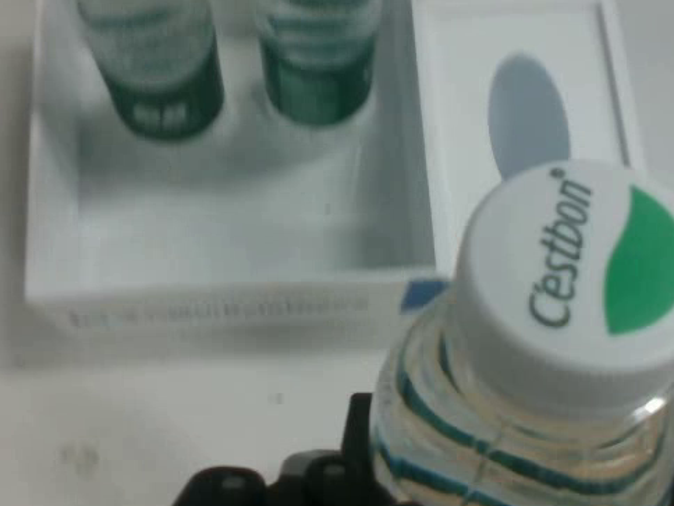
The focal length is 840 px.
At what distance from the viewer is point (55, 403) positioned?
17.90 inches

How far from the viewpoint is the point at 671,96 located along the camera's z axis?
20.53 inches

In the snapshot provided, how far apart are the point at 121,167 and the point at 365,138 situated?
0.473 feet

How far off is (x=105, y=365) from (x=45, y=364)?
32 mm

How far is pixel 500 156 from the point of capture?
42.7cm

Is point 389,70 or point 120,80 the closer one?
point 120,80

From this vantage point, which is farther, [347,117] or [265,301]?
[347,117]

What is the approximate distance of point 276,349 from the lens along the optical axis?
1.530 feet

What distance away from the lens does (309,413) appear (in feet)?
1.494

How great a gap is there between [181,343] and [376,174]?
14.9 cm

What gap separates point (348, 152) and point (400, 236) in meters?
0.060

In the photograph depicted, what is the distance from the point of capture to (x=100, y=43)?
0.389 metres

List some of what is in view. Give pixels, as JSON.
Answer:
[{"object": "white cap", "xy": [584, 282]}]

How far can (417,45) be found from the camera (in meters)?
0.442

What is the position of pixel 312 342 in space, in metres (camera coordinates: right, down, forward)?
(-0.014, 0.050, 0.468)

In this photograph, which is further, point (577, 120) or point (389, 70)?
point (389, 70)

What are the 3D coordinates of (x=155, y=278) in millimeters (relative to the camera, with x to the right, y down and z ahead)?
(-103, 14, 478)

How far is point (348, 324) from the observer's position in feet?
1.546
